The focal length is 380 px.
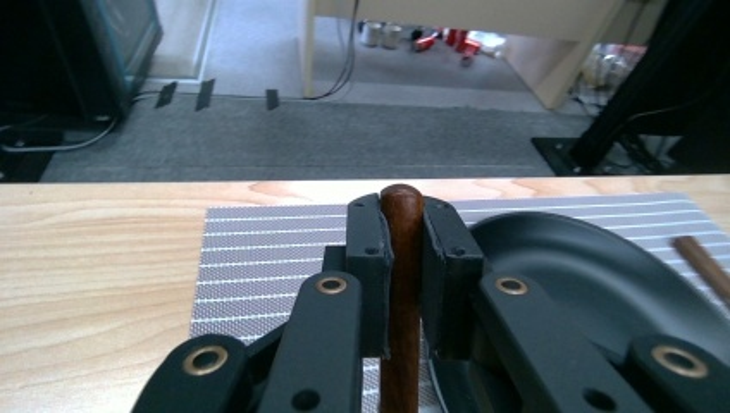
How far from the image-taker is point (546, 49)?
1821 mm

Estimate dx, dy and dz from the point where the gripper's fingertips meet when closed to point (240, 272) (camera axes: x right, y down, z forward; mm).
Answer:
(-91, 35, 129)

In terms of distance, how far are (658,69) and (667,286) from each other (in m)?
1.253

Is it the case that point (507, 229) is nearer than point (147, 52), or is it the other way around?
point (507, 229)

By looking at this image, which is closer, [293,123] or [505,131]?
[293,123]

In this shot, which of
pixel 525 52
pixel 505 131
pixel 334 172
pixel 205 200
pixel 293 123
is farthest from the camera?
pixel 525 52

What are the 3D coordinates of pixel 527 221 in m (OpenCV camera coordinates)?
(0.121, 0.011, 0.277)

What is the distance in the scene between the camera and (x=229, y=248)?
255mm

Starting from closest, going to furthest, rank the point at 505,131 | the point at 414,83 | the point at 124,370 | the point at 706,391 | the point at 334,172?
the point at 706,391, the point at 124,370, the point at 334,172, the point at 505,131, the point at 414,83

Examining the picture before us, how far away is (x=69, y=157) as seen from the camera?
45.27 inches

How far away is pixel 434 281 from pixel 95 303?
223mm

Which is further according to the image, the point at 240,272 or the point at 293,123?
the point at 293,123

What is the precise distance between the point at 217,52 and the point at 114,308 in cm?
179.1

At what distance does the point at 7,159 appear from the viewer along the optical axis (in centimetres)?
108.2

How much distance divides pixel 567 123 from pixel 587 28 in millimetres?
409

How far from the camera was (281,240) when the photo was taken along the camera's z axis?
0.870 feet

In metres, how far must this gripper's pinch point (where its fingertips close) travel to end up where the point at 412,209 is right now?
0.022

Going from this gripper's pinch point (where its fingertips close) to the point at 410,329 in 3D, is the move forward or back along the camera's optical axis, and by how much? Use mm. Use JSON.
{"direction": "back", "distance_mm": 19}

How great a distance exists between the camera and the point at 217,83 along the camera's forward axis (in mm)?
1561

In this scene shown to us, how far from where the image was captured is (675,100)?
4.038 feet

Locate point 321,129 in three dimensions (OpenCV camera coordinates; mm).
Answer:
(-170, -298, 1448)

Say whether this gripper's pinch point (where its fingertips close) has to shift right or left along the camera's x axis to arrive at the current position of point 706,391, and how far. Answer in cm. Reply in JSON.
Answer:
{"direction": "right", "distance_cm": 3.5}

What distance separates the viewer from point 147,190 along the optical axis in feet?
0.912

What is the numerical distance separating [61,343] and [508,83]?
6.902 feet

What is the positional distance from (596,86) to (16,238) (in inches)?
92.24

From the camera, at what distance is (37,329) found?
0.664 feet

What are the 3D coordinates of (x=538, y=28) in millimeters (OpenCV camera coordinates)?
(710, -734, 1524)
